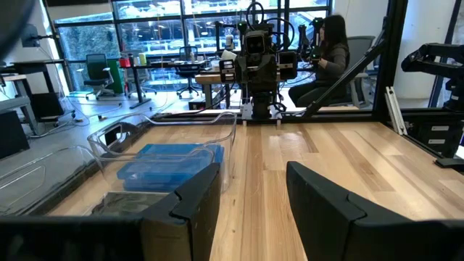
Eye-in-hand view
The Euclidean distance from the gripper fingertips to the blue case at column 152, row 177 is 355 mm.
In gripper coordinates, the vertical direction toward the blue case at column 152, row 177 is down.
